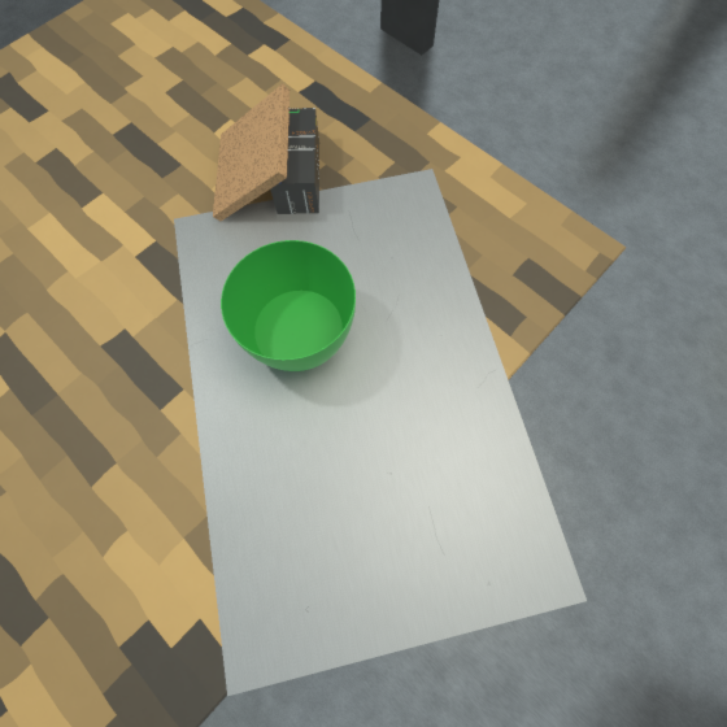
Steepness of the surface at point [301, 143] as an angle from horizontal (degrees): 0 degrees
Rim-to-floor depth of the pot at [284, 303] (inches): 2.9 inches
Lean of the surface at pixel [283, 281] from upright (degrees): 19 degrees
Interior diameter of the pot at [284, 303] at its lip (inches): 5.1 inches
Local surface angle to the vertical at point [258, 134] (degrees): 52 degrees
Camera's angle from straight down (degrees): 21 degrees
